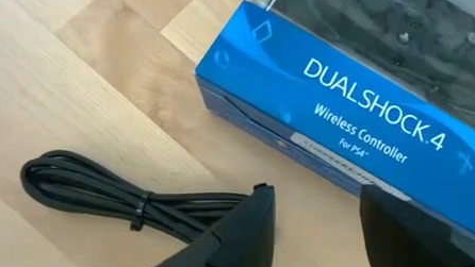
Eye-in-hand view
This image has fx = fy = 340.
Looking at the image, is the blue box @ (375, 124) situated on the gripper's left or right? Relative to the end effector, the blue box @ (375, 124) falls on the right.
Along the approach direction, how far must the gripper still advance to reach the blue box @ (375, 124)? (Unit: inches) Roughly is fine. The fingertips would draw even with the blue box @ (375, 124) after a forward move of 3 inches.
